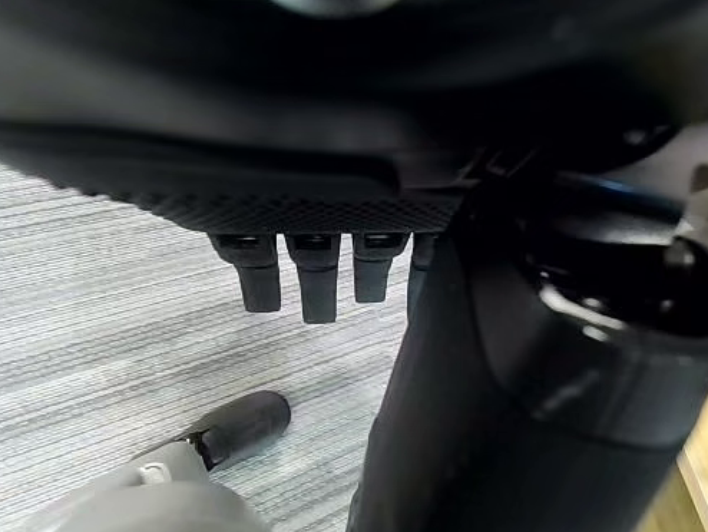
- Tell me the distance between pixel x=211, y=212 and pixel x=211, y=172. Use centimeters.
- 2.1 cm
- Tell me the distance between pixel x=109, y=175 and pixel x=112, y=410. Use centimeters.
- 56.7 cm
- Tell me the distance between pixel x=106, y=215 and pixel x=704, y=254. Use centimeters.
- 64.2 cm
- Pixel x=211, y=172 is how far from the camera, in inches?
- 2.5 in
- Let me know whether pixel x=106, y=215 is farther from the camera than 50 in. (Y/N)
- N
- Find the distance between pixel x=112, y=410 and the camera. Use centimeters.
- 53.4 cm
